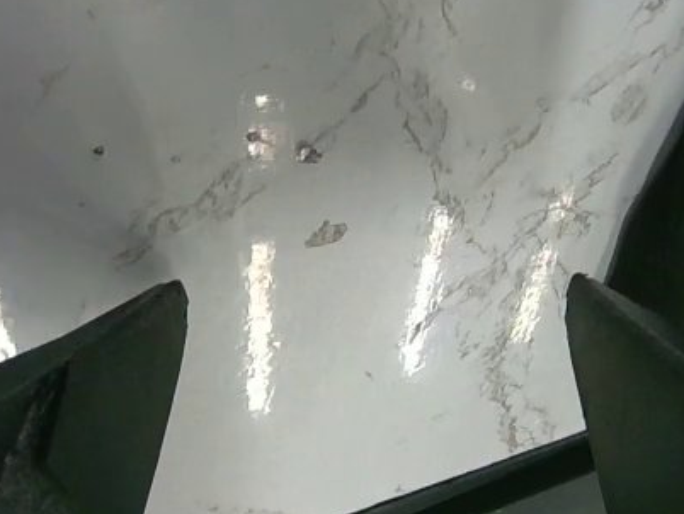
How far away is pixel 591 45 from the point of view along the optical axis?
161mm

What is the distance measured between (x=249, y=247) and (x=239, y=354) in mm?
36

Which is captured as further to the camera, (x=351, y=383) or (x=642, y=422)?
(x=351, y=383)

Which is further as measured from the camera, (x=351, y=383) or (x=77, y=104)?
(x=351, y=383)

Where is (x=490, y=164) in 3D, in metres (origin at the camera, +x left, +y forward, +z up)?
(-0.040, 0.174, 0.025)

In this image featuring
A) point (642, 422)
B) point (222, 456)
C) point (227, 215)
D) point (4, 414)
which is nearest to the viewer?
point (4, 414)

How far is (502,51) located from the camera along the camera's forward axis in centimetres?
15.2

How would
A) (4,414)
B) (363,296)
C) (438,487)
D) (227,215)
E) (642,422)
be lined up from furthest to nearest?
(438,487) → (363,296) → (227,215) → (642,422) → (4,414)

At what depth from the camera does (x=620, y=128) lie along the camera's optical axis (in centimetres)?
18.5

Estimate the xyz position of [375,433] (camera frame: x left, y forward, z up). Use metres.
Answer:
(-0.012, 0.234, -0.060)

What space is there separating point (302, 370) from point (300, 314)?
2.3cm

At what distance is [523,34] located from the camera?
151mm

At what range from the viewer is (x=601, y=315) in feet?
0.405

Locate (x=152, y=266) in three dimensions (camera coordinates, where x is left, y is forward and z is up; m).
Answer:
(0.042, 0.153, -0.002)

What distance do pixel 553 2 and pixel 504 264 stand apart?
82 mm

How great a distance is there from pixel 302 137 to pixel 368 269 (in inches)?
1.91

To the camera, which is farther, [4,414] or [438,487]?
[438,487]

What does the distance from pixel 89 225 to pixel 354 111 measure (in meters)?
0.061

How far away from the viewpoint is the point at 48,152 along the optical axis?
127mm

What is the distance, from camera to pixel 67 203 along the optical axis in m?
0.136

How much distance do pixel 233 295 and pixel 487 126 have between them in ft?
0.250

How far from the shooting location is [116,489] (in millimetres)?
114

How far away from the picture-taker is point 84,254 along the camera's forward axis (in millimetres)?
145
